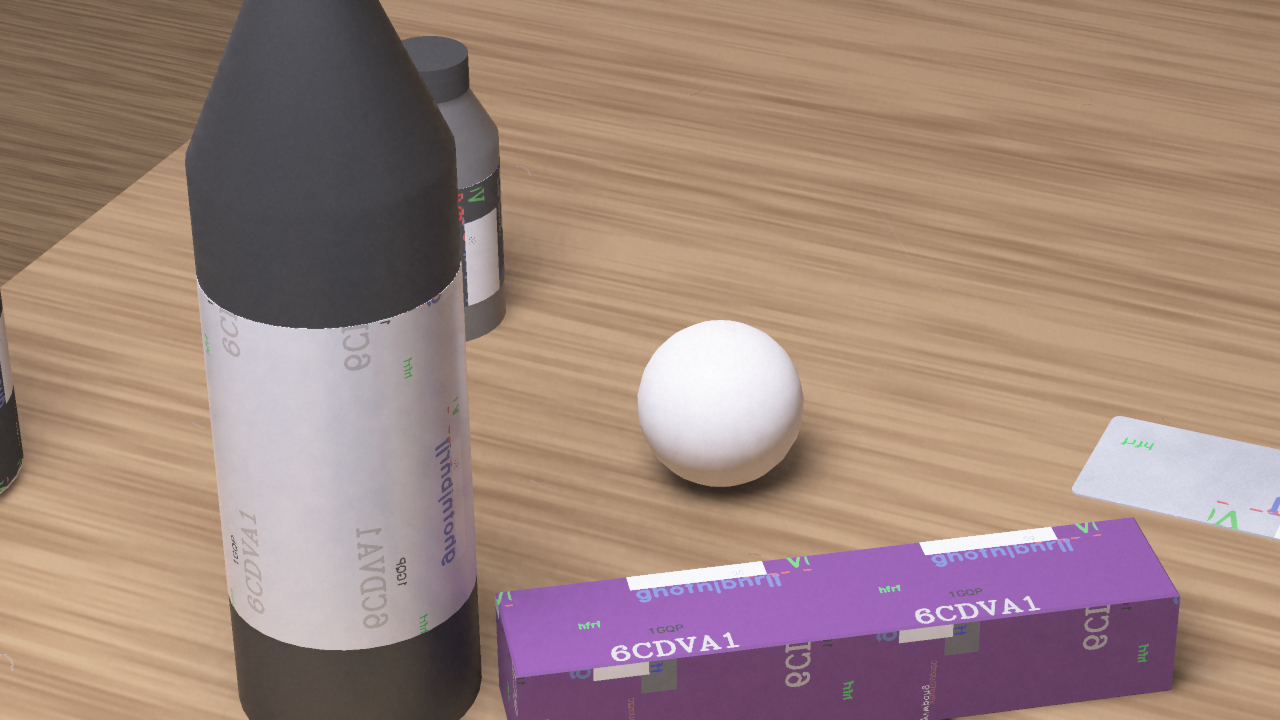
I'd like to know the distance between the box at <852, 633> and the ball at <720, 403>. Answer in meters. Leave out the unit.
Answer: 0.126
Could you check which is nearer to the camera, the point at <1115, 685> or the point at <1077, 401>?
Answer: point at <1115, 685>
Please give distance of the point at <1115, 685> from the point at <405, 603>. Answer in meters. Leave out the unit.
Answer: 0.221
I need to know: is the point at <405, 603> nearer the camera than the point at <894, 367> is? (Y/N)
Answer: Y.
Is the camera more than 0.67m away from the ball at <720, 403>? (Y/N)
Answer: Y.
